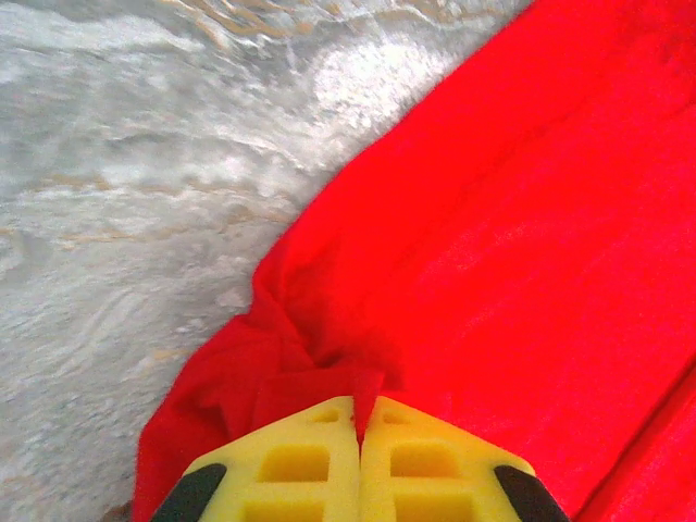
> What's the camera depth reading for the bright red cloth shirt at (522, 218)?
About 19.6 cm from the camera.
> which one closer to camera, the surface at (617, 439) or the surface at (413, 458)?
The surface at (413, 458) is nearer.
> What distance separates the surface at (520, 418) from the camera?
Close to 20.9 cm.
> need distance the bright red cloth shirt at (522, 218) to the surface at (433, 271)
They're about 5.0 cm apart.
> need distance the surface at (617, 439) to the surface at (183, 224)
About 24.4 cm apart.
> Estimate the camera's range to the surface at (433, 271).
18.7 cm or so.
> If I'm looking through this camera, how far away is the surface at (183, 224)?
Its depth is about 16.5 cm.
